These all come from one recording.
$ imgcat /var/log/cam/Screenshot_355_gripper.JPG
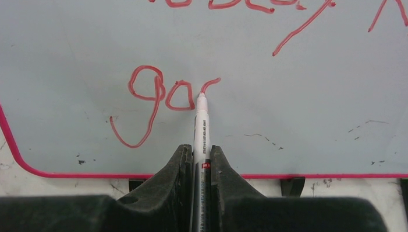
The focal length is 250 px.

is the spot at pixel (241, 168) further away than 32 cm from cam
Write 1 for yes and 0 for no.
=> 0
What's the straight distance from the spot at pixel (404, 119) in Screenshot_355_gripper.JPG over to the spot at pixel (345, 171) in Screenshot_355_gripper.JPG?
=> 7.5 cm
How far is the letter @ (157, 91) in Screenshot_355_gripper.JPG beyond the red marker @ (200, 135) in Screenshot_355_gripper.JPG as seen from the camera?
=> 4.2 cm
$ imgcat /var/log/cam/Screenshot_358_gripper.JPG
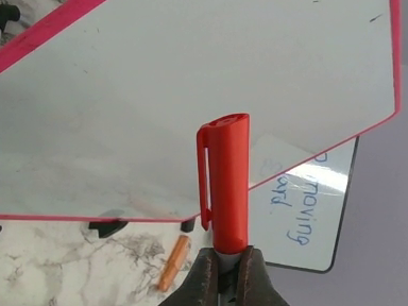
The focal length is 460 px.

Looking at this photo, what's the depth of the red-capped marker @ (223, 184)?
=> 13.1 cm
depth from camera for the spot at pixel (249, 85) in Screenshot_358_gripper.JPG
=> 29.1 cm
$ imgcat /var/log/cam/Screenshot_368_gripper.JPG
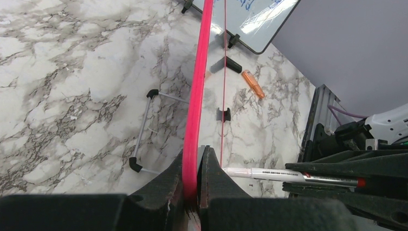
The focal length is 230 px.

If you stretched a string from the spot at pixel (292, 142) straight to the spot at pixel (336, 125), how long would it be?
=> 26.9 cm
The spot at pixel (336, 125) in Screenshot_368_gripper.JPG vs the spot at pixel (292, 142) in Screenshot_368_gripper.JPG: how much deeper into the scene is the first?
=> 16.5 cm
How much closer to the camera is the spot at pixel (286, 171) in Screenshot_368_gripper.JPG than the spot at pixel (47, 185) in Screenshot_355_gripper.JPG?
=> 5.5 cm
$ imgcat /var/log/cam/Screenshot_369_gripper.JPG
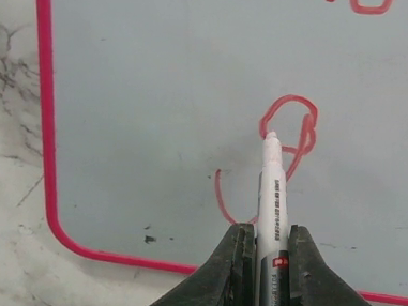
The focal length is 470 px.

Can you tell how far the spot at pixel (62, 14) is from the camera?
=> 20.6 cm
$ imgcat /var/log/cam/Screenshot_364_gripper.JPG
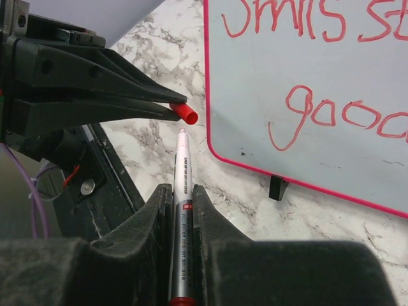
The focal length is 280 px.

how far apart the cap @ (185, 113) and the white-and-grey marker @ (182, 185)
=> 8.6 cm
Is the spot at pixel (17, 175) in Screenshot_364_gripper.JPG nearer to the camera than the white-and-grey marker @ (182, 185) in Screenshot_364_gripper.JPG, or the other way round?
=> The white-and-grey marker @ (182, 185) in Screenshot_364_gripper.JPG
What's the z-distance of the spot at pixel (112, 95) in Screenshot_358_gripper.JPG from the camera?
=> 24.1 cm
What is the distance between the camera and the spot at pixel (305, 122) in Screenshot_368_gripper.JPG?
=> 66.5 cm
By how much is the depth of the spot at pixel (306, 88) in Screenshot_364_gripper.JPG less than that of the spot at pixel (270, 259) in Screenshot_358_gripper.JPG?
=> 46.7 cm
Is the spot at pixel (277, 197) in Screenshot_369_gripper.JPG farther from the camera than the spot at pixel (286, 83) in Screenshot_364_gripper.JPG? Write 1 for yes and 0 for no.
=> 0
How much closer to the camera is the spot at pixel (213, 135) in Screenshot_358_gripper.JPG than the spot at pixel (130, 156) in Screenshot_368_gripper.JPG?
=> 22.9 cm
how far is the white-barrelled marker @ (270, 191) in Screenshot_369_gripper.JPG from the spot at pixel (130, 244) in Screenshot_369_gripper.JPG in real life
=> 12.2 cm
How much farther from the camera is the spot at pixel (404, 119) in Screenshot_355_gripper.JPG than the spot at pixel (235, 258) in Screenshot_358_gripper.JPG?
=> 9.9 cm
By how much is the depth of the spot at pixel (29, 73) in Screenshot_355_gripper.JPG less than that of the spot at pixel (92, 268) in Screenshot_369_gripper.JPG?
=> 10.8 cm
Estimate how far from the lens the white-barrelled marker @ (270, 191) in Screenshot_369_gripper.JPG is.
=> 15.5 cm
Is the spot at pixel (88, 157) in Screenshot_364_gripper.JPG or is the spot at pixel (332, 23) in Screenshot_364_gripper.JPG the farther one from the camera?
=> The spot at pixel (88, 157) in Screenshot_364_gripper.JPG
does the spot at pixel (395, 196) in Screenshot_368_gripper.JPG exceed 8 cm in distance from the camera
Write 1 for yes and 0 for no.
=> 1
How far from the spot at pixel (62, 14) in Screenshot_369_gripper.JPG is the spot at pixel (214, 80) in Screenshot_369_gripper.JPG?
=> 6.6 cm
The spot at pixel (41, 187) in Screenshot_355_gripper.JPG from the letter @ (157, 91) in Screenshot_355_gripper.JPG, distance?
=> 16.3 cm
